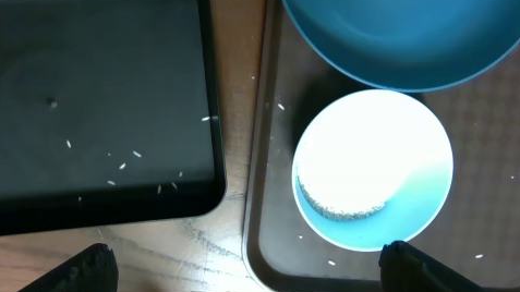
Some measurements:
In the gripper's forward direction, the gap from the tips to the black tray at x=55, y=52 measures 0.208 m.
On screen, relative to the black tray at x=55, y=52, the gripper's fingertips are lower.
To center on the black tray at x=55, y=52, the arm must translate left.
